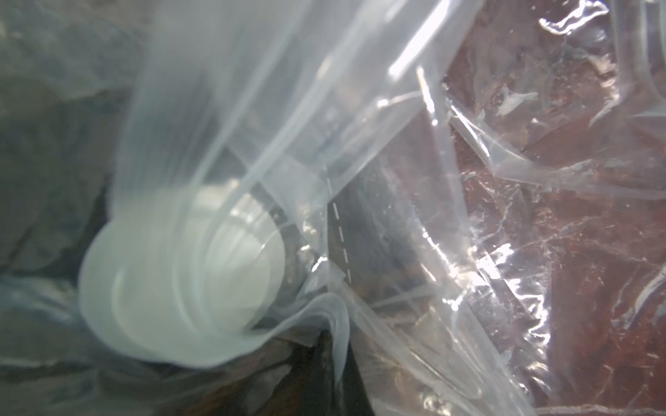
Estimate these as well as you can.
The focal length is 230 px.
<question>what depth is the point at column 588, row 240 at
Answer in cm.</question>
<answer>14.1cm</answer>
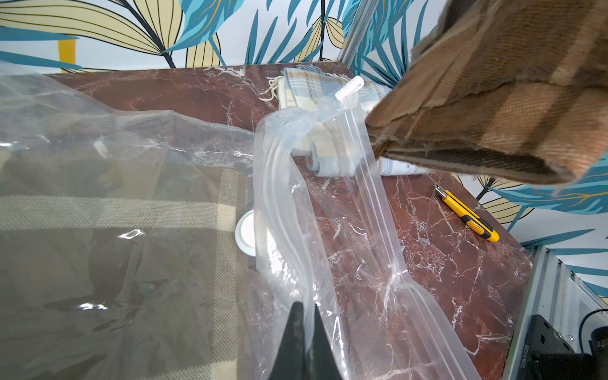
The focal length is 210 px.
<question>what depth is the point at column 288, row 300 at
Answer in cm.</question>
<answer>10.1cm</answer>
